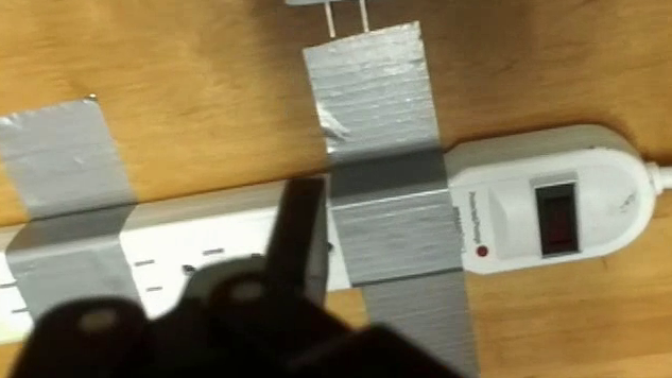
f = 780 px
**In this picture, how far from the camera is the extension sockets at <200, 234>?**
12 inches

**Depth estimate for point <338, 221>, please.**
12 inches

**Any idea how far point <659, 294> is from the extension sockets at <200, 234>?**
8 inches

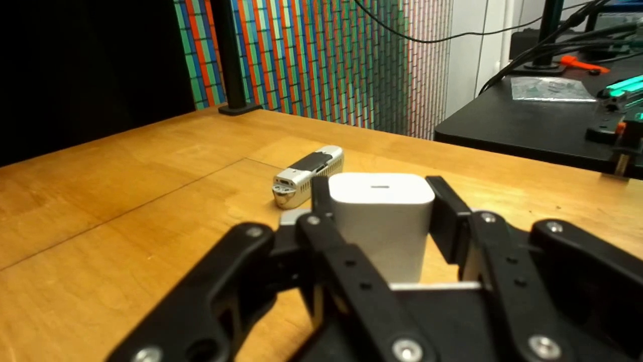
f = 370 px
**In this picture, how far from the camera is the boxy white charging block at <380, 234>?**
6 inches

**Depth estimate for point <141, 192>, please.**
13 inches

**Any idea how far point <501, 273> is from point <423, 76>?**
61 inches

